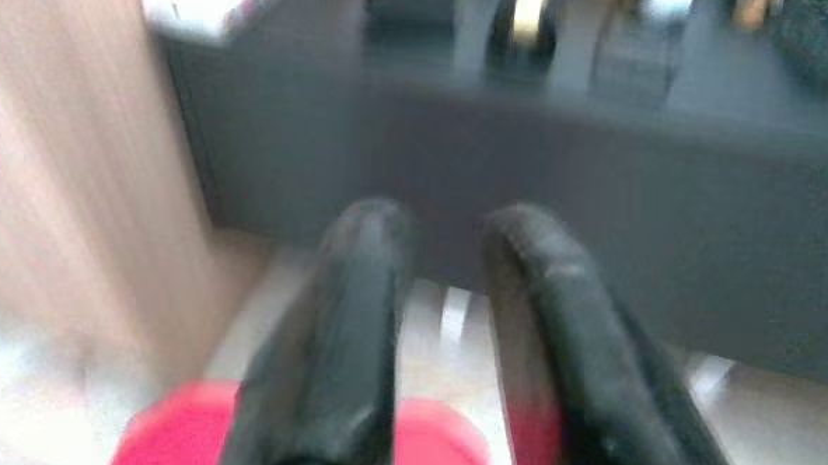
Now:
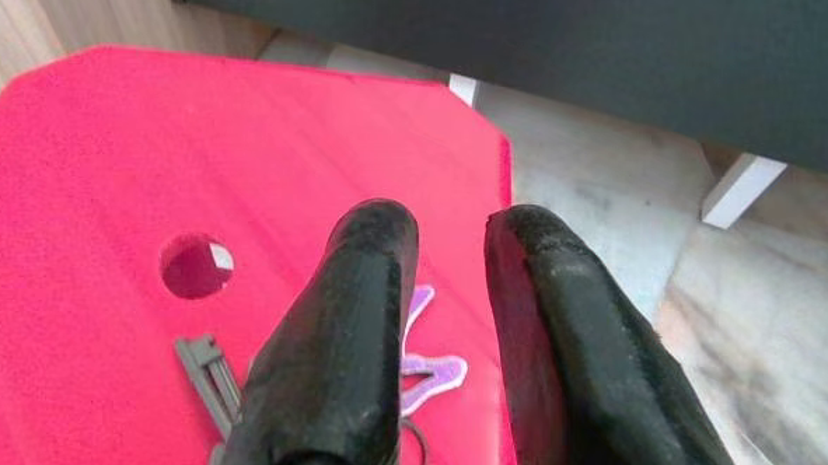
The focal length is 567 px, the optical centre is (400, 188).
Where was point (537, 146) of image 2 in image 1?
hidden
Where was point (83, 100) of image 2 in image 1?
[184, 420]
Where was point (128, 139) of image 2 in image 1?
[218, 455]
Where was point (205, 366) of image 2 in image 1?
out of view
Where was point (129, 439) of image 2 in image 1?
out of view
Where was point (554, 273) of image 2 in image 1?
on the gripper
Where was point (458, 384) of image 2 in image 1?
out of view
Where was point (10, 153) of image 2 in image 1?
out of view
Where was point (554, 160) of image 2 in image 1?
hidden
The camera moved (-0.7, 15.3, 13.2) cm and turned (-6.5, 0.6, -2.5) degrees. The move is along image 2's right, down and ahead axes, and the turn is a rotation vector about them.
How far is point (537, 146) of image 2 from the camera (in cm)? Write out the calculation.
In image 1: hidden, so can't triangulate
Depth by eye ≈ 85.9 cm
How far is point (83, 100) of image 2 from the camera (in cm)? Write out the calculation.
In image 1: (184, 420)
Lens distortion: small
With the camera's turn undone = (184, 420) rotated by (6.5, -0.6, 2.5) degrees = (177, 339)
Parallax in y = 339 − 100 = 239 px
Pixels from centre = 339 − 188 = 151 px
Depth = (focal length × move down − pixels from centre × move ahead) / parallax = (567 × 15.3 − 151 × 13.2) / 239 = (8675.1 − 1993.2) / 239 = 6681.9 / 239 = 28.0 cm
